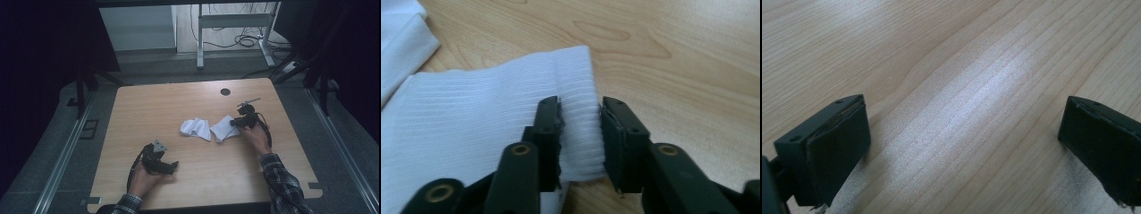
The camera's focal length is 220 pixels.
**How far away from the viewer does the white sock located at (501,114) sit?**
about 3.9 inches

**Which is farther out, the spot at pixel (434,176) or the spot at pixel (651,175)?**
the spot at pixel (434,176)

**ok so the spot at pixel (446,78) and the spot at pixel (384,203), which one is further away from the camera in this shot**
the spot at pixel (446,78)

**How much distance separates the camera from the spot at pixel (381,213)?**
about 3.4 inches

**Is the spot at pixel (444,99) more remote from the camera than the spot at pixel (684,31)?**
no

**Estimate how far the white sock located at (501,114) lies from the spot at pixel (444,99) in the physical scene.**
about 1.3 inches

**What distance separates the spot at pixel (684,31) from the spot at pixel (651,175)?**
about 4.0 inches

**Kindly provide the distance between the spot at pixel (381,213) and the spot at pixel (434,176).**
about 0.9 inches

